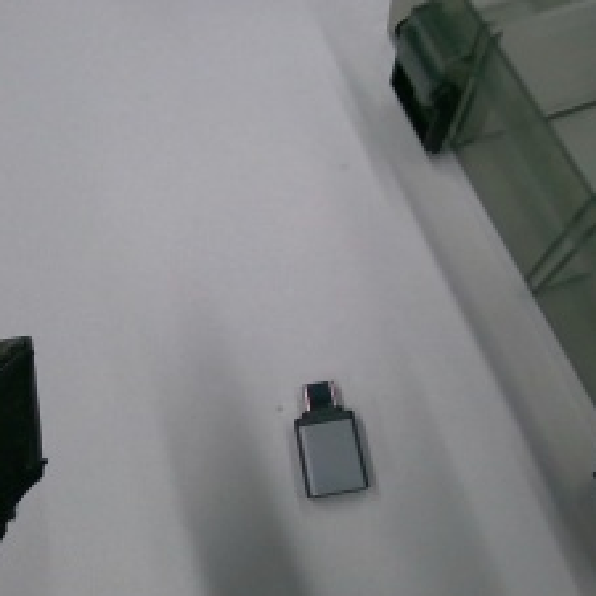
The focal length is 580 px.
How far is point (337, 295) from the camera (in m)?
0.153
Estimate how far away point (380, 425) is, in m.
0.140
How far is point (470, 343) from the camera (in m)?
0.146
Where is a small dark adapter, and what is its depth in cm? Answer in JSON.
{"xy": [335, 470], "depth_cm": 13.2}
